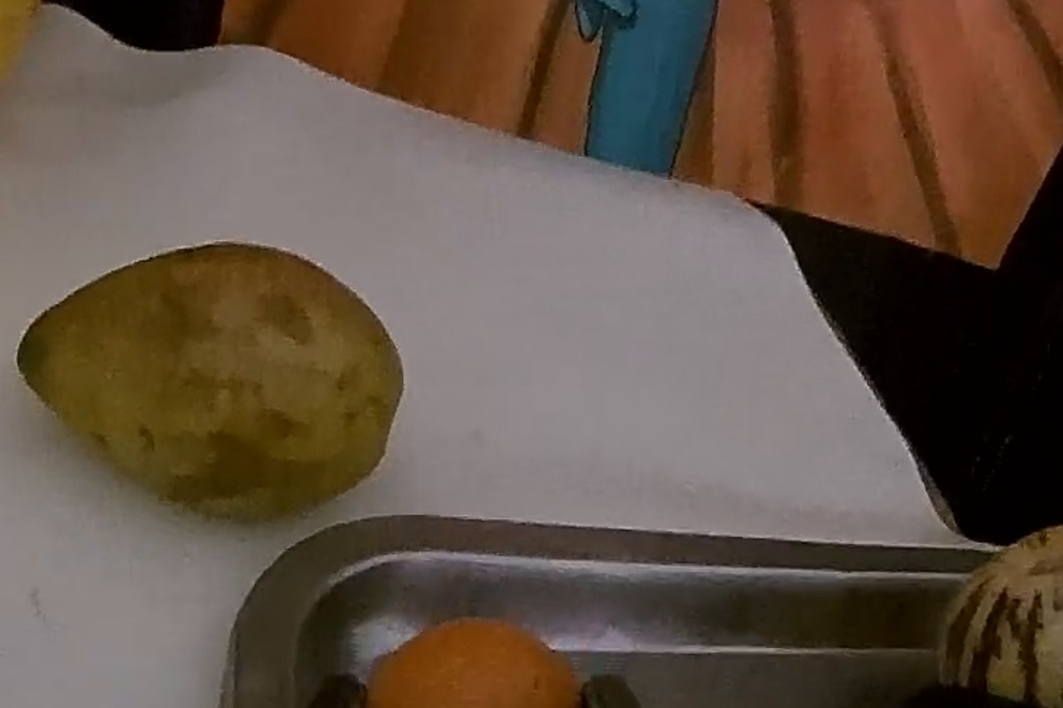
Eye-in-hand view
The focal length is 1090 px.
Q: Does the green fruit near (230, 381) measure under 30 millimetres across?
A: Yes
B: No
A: B
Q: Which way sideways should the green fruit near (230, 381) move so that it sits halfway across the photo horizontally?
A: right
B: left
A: A
